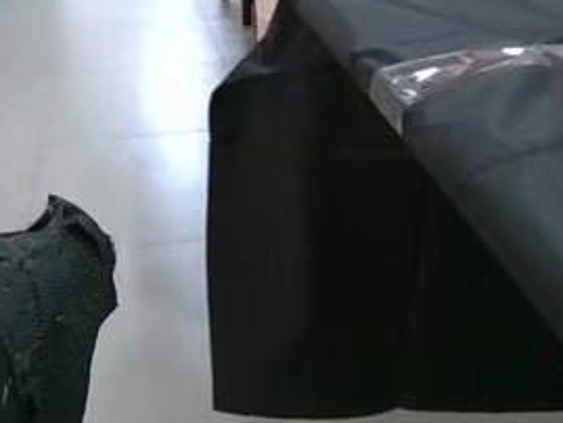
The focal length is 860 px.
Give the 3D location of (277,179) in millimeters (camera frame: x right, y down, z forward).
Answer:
(-2, -27, 682)

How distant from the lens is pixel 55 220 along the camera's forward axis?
10.0 centimetres

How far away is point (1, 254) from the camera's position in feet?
0.290

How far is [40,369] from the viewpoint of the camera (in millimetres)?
81

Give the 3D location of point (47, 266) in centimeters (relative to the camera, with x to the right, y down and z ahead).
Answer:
(-2.3, 0.5, 8.7)

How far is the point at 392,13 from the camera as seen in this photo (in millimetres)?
516

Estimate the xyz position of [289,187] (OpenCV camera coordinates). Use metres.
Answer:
(0.008, -0.020, 0.680)

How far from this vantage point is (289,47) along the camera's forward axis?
608 mm

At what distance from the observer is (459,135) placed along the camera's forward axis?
351mm

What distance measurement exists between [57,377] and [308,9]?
50.2cm

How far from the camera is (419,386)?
2.711 ft

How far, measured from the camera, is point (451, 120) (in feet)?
1.191

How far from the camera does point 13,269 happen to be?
85 mm
